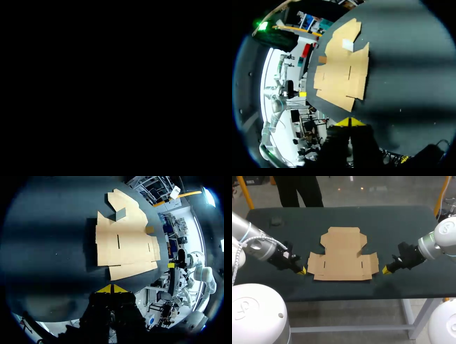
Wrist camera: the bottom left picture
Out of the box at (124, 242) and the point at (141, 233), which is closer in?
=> The box at (124, 242).
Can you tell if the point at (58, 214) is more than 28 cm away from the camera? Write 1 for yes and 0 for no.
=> 0
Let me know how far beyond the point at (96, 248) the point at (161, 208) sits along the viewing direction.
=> 246.5 cm.
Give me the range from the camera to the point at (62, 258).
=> 12.5 cm.
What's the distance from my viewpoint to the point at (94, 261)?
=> 16.5 cm.
